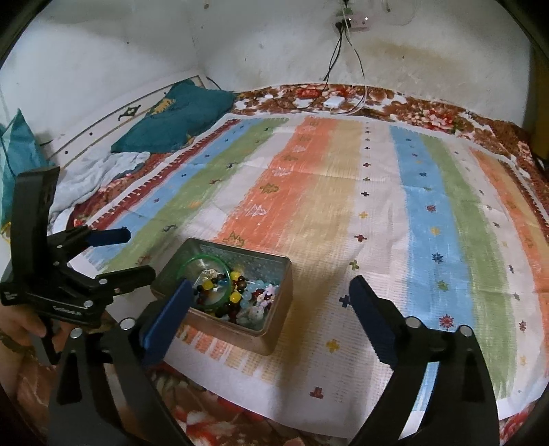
* **the spot at (346, 303) camera distance:** 0.23 meters.
* **the spot at (356, 99) depth (from camera):** 0.81 meters.
* **depth to the spot at (378, 70):** 0.74 meters.
* **the spot at (305, 209) depth (from camera):** 0.37 meters.
* **farther from lens, the spot at (109, 314) or the spot at (136, 241):** The spot at (136, 241).
* **viewer distance to the spot at (273, 330):** 0.19 meters.
* **3D dist the spot at (356, 99) to the spot at (378, 70):** 0.23 meters.
